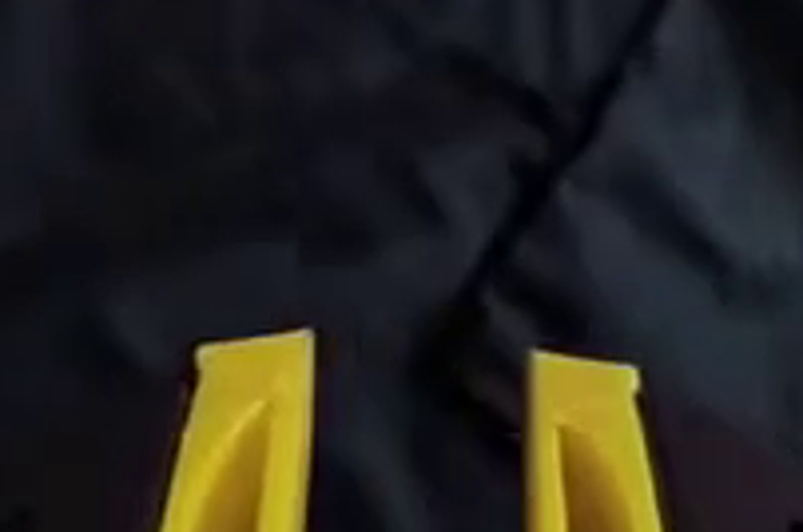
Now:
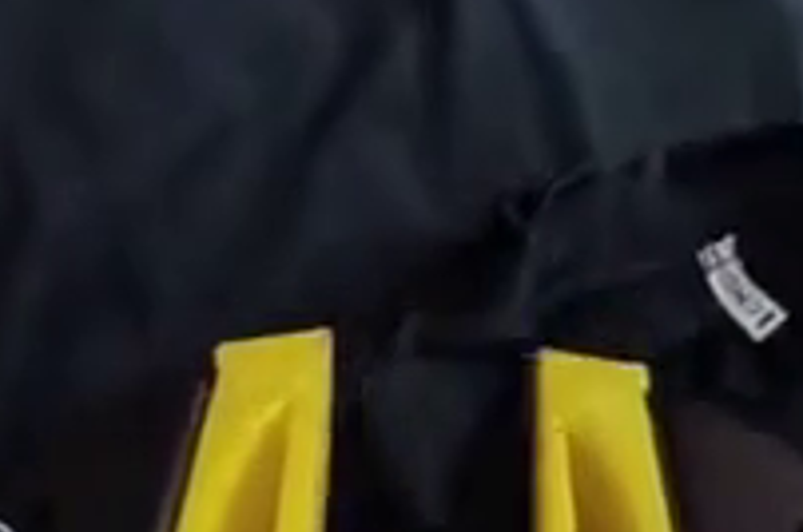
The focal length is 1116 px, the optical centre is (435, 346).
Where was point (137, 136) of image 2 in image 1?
out of view
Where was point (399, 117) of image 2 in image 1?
out of view
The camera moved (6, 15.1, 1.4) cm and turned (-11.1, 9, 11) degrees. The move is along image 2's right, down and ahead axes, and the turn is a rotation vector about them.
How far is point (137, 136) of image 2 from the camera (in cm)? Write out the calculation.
Match in image 1: out of view, so can't triangulate
Estimated depth: about 21.9 cm
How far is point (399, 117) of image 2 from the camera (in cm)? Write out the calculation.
Match in image 1: out of view, so can't triangulate
Estimated depth: about 25.2 cm
